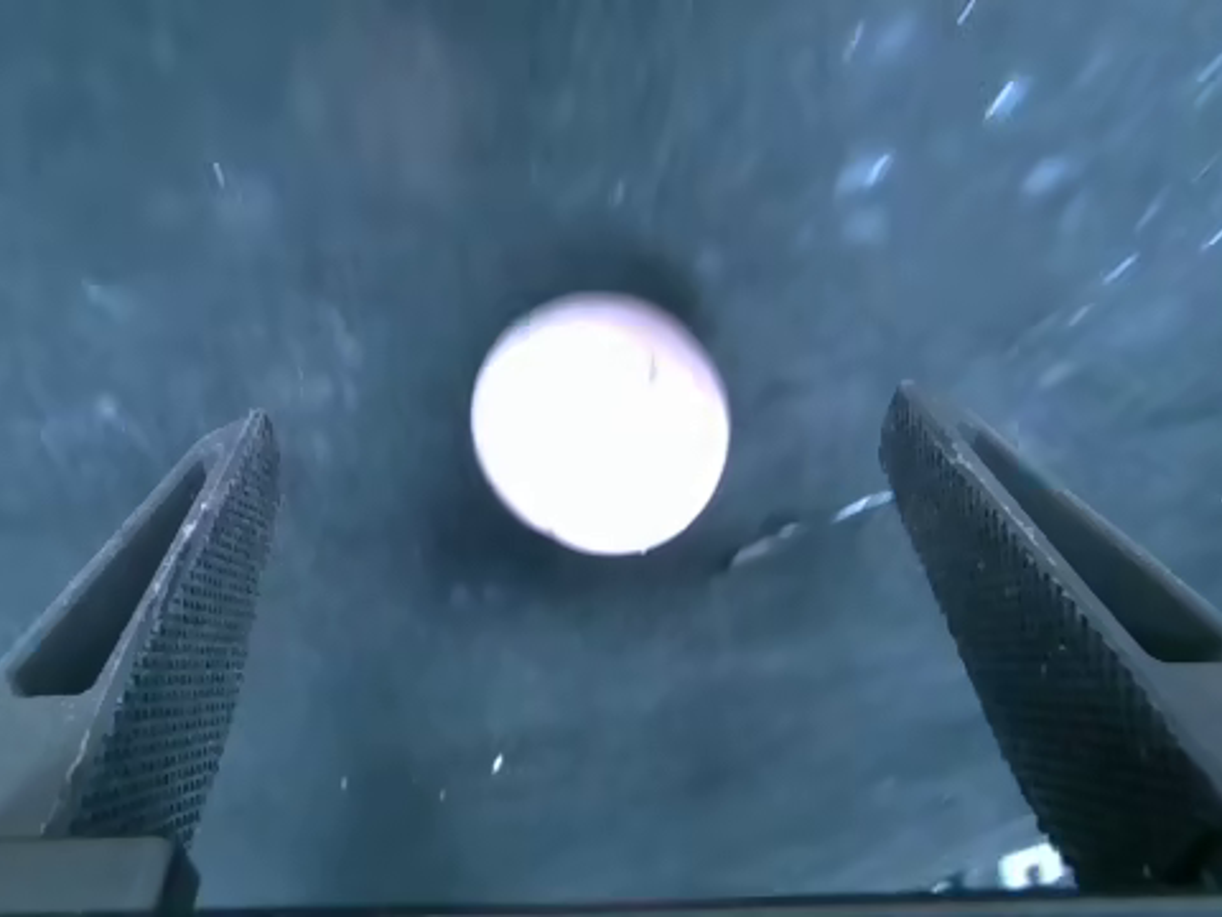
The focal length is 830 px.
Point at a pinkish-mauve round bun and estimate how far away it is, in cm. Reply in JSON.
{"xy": [599, 398], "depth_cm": 19.9}
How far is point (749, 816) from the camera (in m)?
0.347
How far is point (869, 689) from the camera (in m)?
0.326
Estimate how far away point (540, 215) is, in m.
0.221
